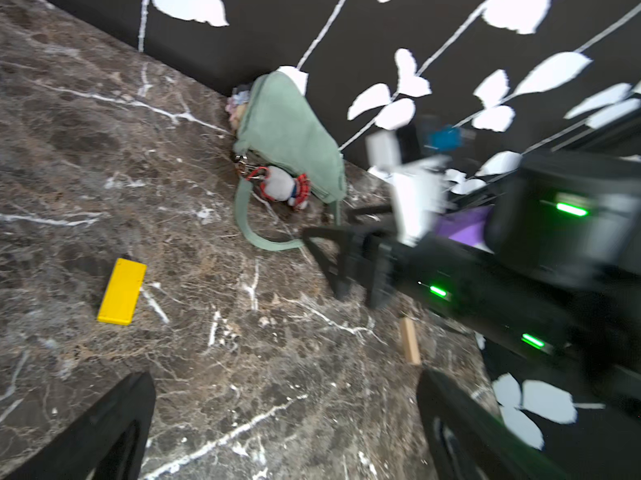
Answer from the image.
1. After a horizontal flip (left swapped with right), which half of the image would the wooden block at column 116, row 312 be in, right or left?
right
2. Should an alarm that triggers when the wooden block at column 116, row 312 is left of the gripper in the camera view stay silent?
no
